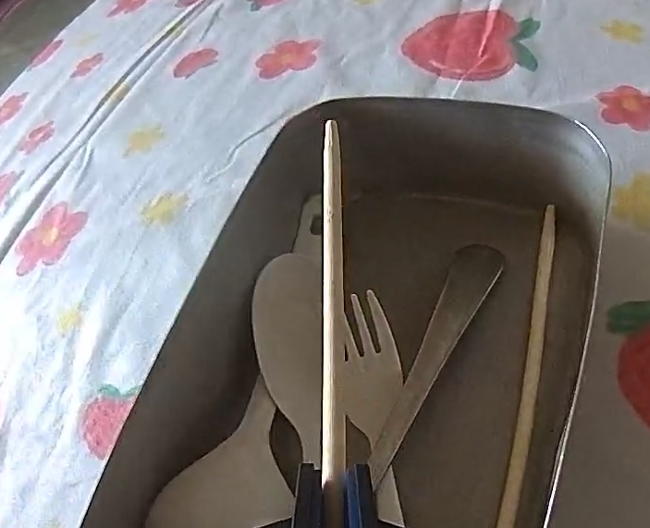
What distance separates the spot at pixel <202, 26> from the camera (millimetres)?
Answer:
approximately 429 mm
What's the distance to the spot at pixel <611, 422> from the camera position (millimetres)?
Answer:
approximately 169 mm
Work out which of the spot at pixel <531, 213> and the spot at pixel <222, 14> is closer to the camera.
Answer:
the spot at pixel <531, 213>
Pick the farther one: the spot at pixel <149, 231> or the spot at pixel <429, 198>.
Answer:
the spot at pixel <149, 231>
Tell me the distance between the camera and the spot at pixel <489, 194>. Use millimetres.
Answer:
approximately 229 mm
Taking depth into account, what's the distance between the spot at pixel <202, 26> and the spot at pixel <531, 213> (millimetres)?
Answer:
approximately 325 mm
What's the as-the-crow-flies distance from the spot at pixel <222, 14> to the spot at pixel <149, 231> (millimetres)?
Answer:
approximately 233 mm
